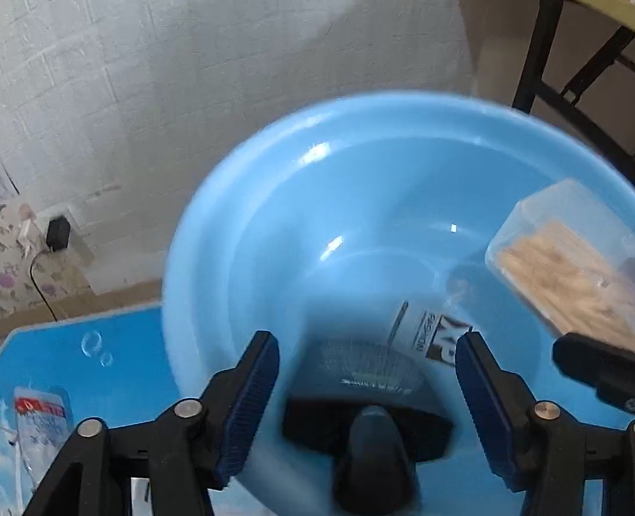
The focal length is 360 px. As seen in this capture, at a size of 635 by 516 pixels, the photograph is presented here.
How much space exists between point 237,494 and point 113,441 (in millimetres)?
125

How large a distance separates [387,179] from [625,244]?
158 mm

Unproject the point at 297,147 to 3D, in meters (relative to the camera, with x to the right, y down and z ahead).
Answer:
(-0.013, -0.065, 0.205)

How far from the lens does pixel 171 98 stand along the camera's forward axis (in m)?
0.531

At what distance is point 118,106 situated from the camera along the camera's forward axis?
1.665 ft

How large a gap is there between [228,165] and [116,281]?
0.811 metres

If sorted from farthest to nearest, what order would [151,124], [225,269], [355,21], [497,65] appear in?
1. [497,65]
2. [151,124]
3. [355,21]
4. [225,269]

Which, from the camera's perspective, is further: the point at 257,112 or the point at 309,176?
the point at 257,112

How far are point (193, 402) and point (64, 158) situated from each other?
68.2 centimetres

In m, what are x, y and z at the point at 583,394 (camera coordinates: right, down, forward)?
(0.127, 0.070, 0.130)

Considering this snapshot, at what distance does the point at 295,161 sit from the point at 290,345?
10.5 centimetres

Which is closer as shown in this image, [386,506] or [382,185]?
[386,506]

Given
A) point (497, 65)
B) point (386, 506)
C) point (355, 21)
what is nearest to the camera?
point (386, 506)

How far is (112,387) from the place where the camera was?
206 mm

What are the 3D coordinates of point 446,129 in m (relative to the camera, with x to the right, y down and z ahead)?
(0.087, -0.088, 0.221)

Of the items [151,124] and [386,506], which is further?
[151,124]

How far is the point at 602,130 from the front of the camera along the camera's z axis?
0.408 meters

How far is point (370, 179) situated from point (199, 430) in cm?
19.8

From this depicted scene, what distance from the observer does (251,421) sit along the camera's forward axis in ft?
0.286

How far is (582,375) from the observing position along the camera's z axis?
92 millimetres

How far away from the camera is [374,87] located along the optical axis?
61.5 cm

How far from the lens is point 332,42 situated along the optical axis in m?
0.526

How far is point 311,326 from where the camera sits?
20.0cm
